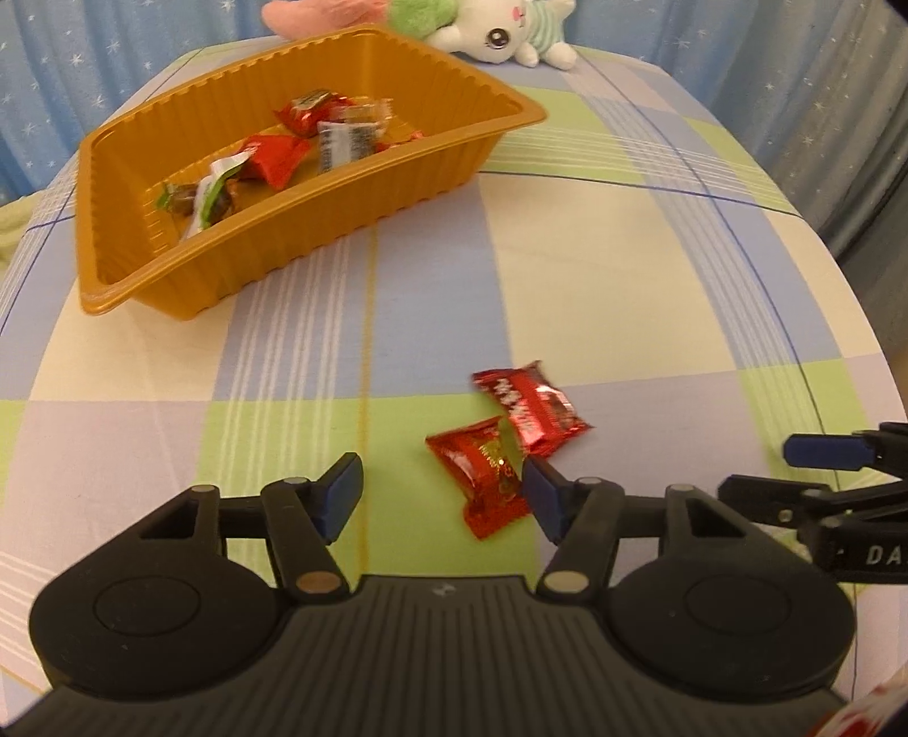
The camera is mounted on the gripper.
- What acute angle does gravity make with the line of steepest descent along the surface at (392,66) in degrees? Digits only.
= 12
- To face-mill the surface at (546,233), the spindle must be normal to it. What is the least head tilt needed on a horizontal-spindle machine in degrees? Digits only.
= 90
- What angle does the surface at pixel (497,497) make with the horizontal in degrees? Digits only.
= 33
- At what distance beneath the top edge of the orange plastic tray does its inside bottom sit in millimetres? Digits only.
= 62
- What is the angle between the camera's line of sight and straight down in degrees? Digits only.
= 29
